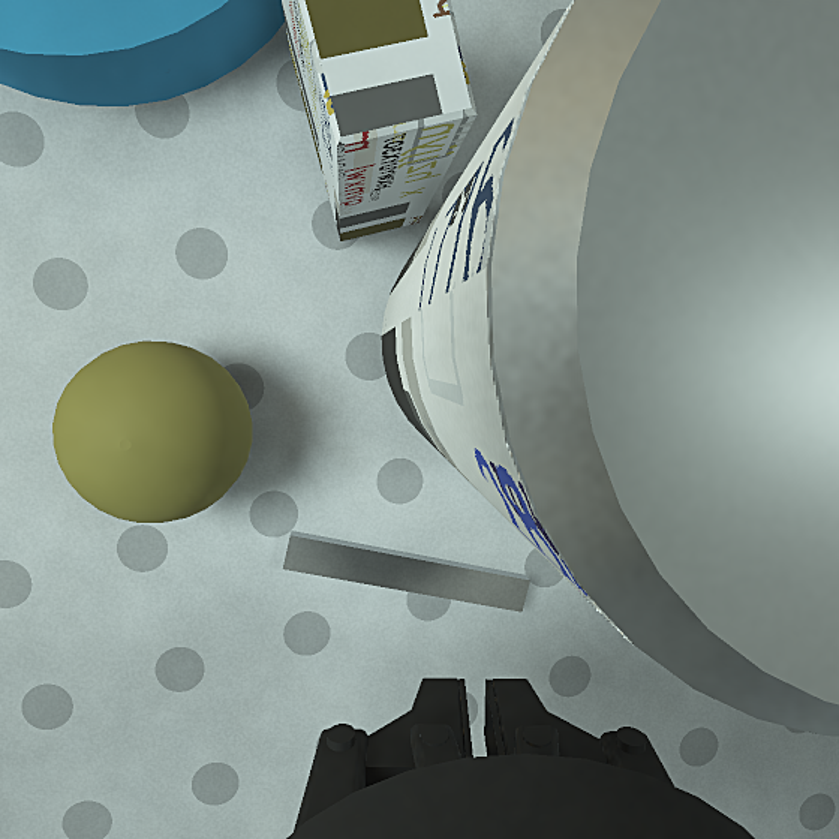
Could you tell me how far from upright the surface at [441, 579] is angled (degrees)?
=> 90
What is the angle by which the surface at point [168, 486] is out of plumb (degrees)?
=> 55
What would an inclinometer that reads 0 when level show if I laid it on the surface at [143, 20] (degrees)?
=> 0
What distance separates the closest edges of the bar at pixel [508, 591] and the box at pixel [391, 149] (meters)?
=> 0.076
